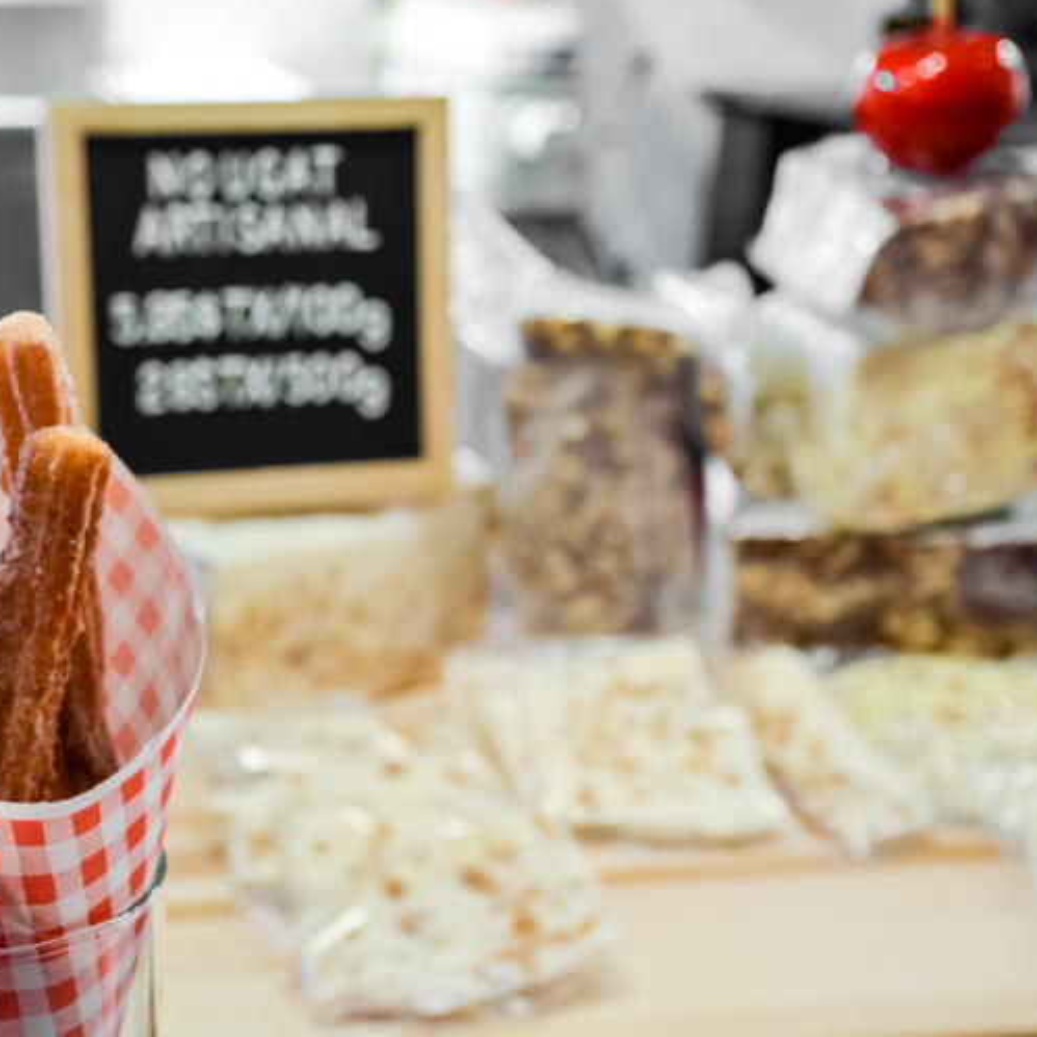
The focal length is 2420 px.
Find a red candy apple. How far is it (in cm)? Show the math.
Location: (940, 96)
Edges: (863, 131), (1023, 61)
Span in pixels = sqrt((1023 - 863)**2 + (131 - 61)**2) = 175 px
Actual span ~ 8.6 cm
Distance = focal length * actual span / span in pixels = 2420 * 8.6 / 175 = 118.9 cm
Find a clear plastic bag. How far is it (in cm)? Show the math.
Location: (397, 869)
Edges: (194, 740), (580, 977)
Span in pixels = sqrt((580 - 194)**2 + (977 - 740)**2) = 453 px
Actual span ~ 19.0 cm
Distance = focal length * actual span / span in pixels = 2420 * 19.0 / 453 = 101.5 cm
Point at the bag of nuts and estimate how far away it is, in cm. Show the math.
Location: (601, 481)
Edges: (597, 323), (605, 630)
Span in pixels = sqrt((605 - 597)**2 + (630 - 323)**2) = 307 px
Actual span ~ 15.6 cm
Distance = focal length * actual span / span in pixels = 2420 * 15.6 / 307 = 123.0 cm
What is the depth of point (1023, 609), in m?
1.239
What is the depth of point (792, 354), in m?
1.238
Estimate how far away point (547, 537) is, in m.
1.238
